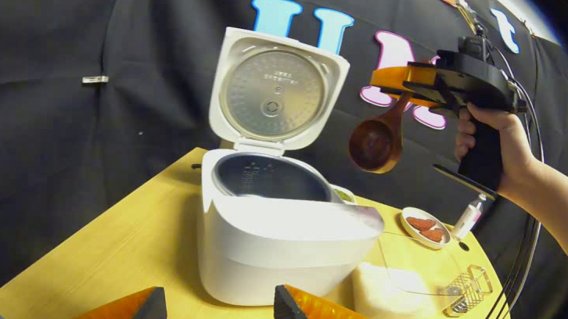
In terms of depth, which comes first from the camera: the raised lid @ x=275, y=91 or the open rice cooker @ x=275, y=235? The open rice cooker
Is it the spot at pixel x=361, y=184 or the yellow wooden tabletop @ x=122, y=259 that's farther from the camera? The spot at pixel x=361, y=184
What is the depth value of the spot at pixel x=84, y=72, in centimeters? 58.5 cm
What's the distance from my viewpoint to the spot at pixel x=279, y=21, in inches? 28.2 in
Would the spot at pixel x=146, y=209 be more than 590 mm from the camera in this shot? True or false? False
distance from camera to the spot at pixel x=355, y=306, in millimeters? 334 mm
